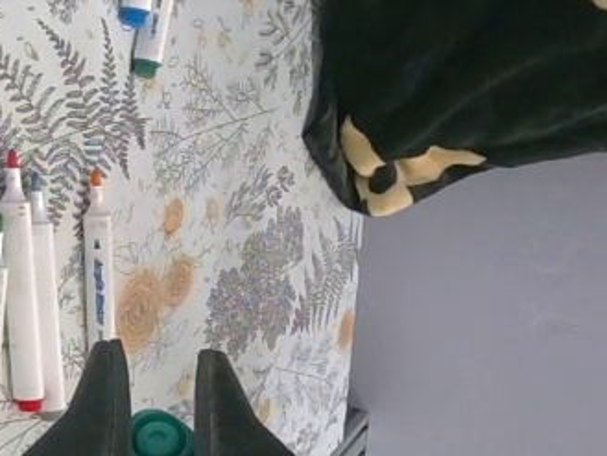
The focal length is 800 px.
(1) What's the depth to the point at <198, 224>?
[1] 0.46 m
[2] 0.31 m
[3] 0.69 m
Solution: 1
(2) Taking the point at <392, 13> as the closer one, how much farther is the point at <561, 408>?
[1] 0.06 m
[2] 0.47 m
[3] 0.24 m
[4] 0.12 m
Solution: 3
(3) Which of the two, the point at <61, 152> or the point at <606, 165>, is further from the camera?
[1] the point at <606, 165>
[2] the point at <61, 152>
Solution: 1
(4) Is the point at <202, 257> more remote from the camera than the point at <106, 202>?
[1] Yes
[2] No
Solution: 1
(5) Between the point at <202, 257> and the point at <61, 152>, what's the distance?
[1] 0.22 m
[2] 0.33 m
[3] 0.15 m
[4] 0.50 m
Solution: 3
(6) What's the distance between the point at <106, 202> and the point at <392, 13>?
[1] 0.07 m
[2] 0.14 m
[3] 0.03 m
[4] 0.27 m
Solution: 4
